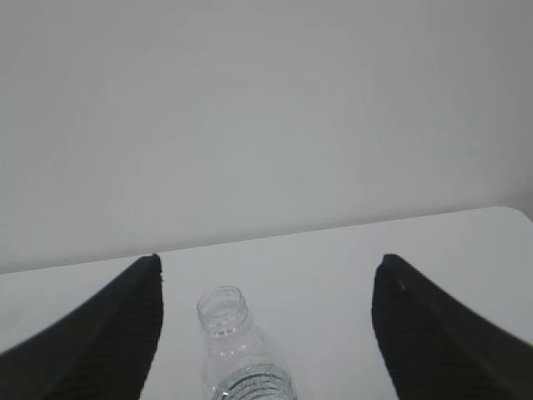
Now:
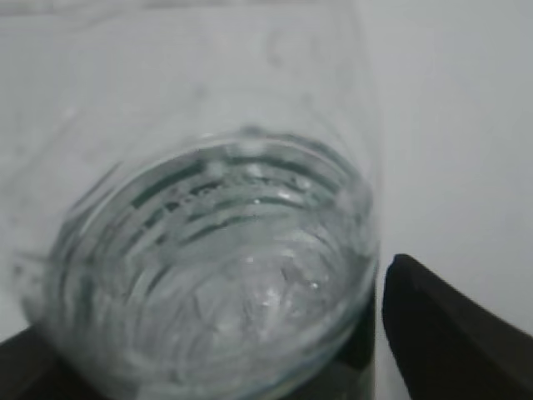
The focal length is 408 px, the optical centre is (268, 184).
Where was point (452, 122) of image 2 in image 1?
[354, 309]
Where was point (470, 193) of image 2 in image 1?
[363, 350]
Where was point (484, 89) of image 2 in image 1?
[370, 286]
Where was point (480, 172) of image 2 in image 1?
[368, 337]
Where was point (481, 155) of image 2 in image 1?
[368, 328]
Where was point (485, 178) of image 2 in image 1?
[370, 341]
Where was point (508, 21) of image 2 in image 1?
[382, 237]
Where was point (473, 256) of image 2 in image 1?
[365, 384]
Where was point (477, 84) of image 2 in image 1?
[366, 283]
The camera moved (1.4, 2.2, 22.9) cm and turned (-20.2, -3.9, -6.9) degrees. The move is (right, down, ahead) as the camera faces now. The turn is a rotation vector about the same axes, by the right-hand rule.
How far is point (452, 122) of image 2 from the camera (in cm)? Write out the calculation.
Match in image 1: (354, 309)
Lens distortion: small
Without the rotation = (354, 309) rotated by (20.2, 3.9, 6.9) degrees = (372, 173)
Disparity in x = 372 - 452 = -80 px
Pixels from centre = 372 - 268 = 104 px
Depth = (focal length * move right - pixels from centre * move ahead) / disparity = (408 * 1.4 - 104 * 22.9) / (-80) = (571.2 - 2381.6) / (-80) = -1810.4 / (-80) = 22.6 cm
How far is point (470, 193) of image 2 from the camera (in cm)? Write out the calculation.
Match in image 1: (363, 350)
Lens distortion: small
Without the rotation = (363, 350) rotated by (20.2, 3.9, 6.9) degrees = (373, 210)
Disparity in x = 373 - 470 = -97 px
Pixels from centre = 373 - 268 = 105 px
Depth = (focal length * move right - pixels from centre * move ahead) / disparity = (408 * 1.4 - 105 * 22.9) / (-97) = (571.2 - 2404.5) / (-97) = -1833.3 / (-97) = 18.9 cm
